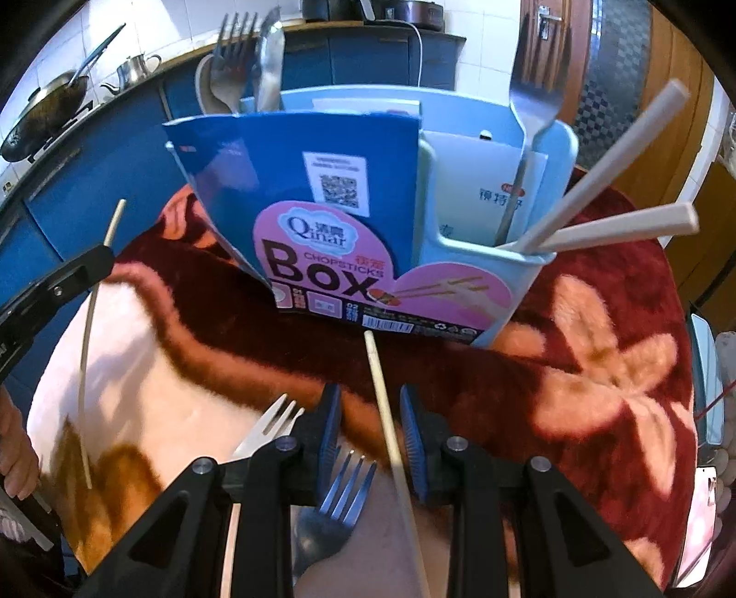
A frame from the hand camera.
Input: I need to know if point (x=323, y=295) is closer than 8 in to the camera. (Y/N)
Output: Y
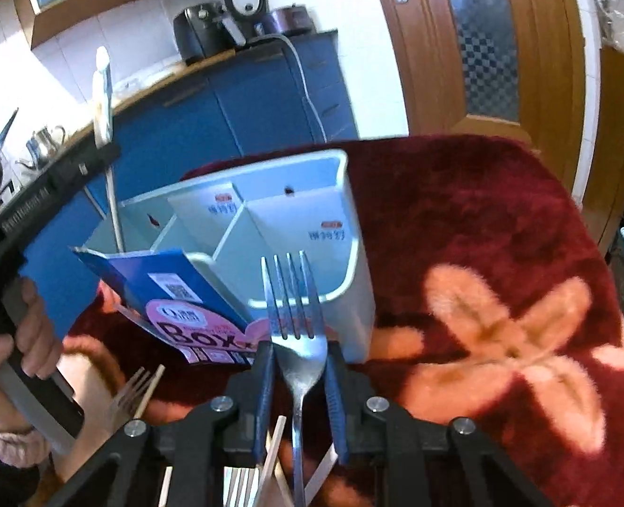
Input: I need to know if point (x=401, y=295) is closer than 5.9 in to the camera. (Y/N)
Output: N
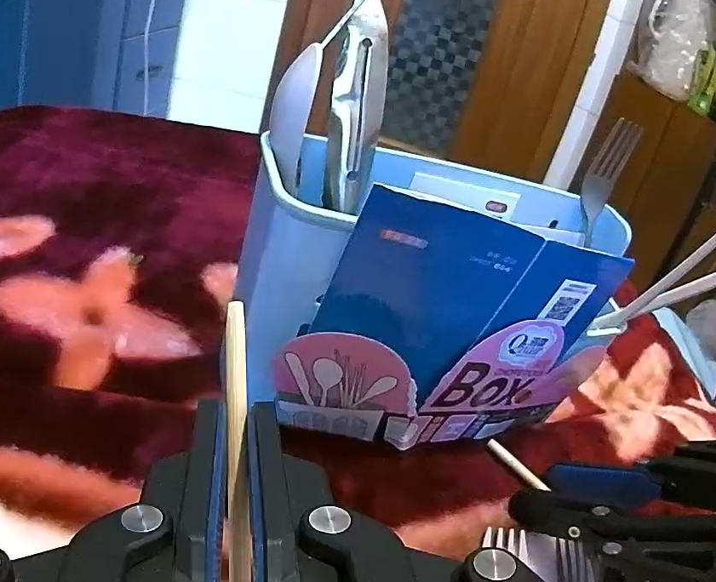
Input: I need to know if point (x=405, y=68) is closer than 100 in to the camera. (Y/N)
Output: Y
